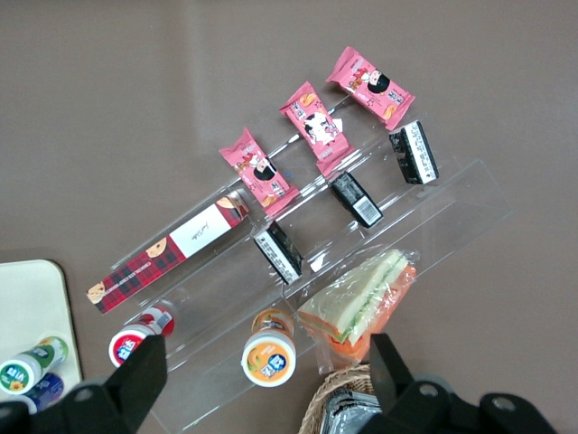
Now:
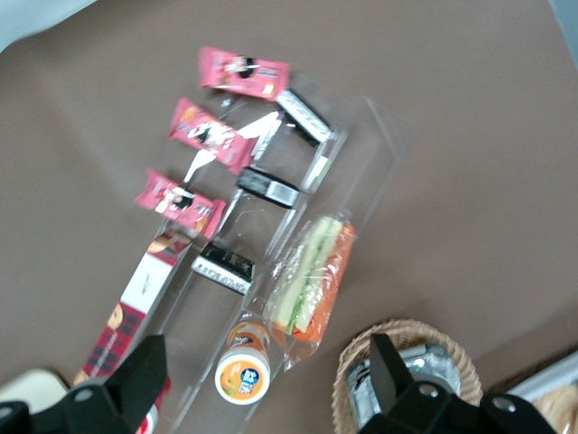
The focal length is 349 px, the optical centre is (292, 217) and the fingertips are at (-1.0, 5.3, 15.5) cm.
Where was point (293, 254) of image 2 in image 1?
[349, 269]
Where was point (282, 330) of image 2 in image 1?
[333, 336]
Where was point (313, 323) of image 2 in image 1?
[361, 342]
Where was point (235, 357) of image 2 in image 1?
[272, 339]
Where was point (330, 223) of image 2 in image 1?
[399, 258]
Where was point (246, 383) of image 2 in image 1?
[270, 367]
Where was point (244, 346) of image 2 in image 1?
[281, 333]
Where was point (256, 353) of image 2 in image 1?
[291, 345]
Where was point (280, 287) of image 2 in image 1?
[335, 295]
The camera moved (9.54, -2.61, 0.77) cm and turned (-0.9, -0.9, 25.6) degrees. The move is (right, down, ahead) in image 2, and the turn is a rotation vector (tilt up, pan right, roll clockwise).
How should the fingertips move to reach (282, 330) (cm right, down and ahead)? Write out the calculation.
Same point in image 1: (333, 336)
Lens distortion: small
Corrected for the turn = (333, 336) rotated by (0.9, 0.9, -25.6) degrees = (384, 300)
Parallax in x = 384 − 282 = 102 px
Pixels from centre = 384 − 292 = 92 px
Depth = (focal length × move right − pixels from centre × move ahead) ÷ parallax = (349 × 9.54 − 92 × 0.77) ÷ 102 = (3329.46 − 70.84) ÷ 102 = 3258.62 ÷ 102 = 31.9 cm
Right of the camera = (x − centre x) × depth ÷ focal length = (282 − 292) × 31.9 ÷ 349 = -0.9 cm
Down from the camera = (y − centre y) × depth ÷ focal length = (330 − 217) × 31.9 ÷ 349 = 10.3 cm
Offset = (right, down, depth) − fingertips = (-0.9, 10.3, 31.9) − (-1.0, 5.3, 15.5) = (0.1, 5.0, 16.4) cm
If I closed now, would that point be between the fingertips? no
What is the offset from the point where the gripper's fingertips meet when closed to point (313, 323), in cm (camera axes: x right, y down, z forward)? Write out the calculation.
Same point in image 1: (361, 342)
Lens distortion: small
Corrected for the turn = (361, 342) rotated by (0.9, 0.9, -25.6) degrees = (412, 293)
Parallax in x = 412 − 313 = 99 px
Pixels from centre = 412 − 292 = 120 px
Depth = (focal length × move right − pixels from centre × move ahead) ÷ parallax = (349 × 9.54 − 120 × 0.77) ÷ 99 = (3329.46 − 92.4) ÷ 99 = 3237.06 ÷ 99 = 32.7 cm
Right of the camera = (x − centre x) × depth ÷ focal length = (313 − 292) × 32.7 ÷ 349 = 2.0 cm
Down from the camera = (y − centre y) × depth ÷ focal length = (323 − 217) × 32.7 ÷ 349 = 9.9 cm
Offset = (right, down, depth) − fingertips = (2.0, 9.9, 32.7) − (-1.0, 5.3, 15.5) = (3.0, 4.6, 17.2) cm
If I closed now, would that point be between the fingertips? no
